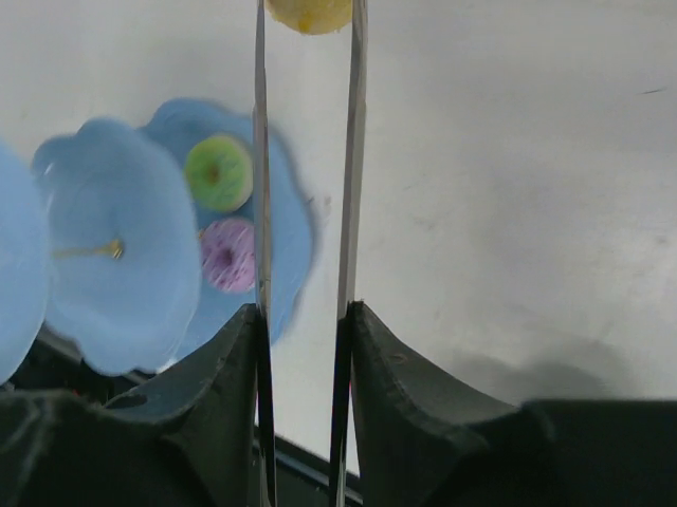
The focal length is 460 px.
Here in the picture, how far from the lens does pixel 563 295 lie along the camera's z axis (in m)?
0.320

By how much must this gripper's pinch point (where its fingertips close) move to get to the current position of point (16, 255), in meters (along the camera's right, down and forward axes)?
(-0.173, -0.018, 0.098)

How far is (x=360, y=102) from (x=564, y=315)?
215mm

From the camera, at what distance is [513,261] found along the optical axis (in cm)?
33.1

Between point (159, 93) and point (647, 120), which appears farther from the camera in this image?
point (159, 93)

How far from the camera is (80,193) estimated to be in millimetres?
365

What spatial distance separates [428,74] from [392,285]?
0.162 m

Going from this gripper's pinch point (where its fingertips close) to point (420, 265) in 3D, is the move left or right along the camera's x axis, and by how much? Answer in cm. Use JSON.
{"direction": "right", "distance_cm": 7.4}

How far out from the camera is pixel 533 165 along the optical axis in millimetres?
318

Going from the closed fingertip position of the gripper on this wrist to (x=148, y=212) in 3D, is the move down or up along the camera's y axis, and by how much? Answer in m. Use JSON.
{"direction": "up", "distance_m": 0.050}

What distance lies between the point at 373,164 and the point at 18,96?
496 millimetres

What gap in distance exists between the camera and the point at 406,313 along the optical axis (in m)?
0.370

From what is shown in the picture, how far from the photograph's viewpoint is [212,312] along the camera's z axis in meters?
0.449

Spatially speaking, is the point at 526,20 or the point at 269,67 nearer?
the point at 526,20

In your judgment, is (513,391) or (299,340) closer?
(513,391)

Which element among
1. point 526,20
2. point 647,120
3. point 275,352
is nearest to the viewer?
point 647,120

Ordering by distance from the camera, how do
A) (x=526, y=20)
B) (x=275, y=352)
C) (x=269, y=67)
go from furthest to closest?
(x=275, y=352) → (x=269, y=67) → (x=526, y=20)

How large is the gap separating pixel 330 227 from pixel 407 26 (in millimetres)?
164

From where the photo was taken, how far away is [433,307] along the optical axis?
360 mm

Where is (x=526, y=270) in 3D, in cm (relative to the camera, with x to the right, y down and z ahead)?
(13.1, 1.2, 32.9)

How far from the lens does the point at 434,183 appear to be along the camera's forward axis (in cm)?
34.8

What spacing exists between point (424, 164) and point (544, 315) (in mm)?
138

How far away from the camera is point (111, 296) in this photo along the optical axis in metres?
0.363

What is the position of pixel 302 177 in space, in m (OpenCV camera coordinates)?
(-0.032, -0.065, 0.396)

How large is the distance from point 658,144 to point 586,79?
0.192 feet

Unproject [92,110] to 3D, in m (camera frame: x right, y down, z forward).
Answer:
(-0.280, -0.163, 0.501)

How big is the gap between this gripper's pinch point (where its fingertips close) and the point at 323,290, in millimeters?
252
